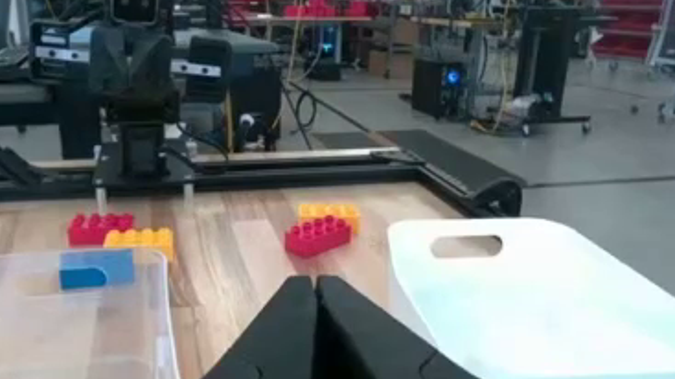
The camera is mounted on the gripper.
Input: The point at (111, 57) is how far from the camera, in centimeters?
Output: 51.1 cm
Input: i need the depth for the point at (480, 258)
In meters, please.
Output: 0.473 m
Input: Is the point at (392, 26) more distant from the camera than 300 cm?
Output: Yes
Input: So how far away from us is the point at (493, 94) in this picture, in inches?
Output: 206.4 in
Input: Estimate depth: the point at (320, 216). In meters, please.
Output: 0.629 m
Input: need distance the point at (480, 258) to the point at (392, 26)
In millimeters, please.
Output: 5218 mm
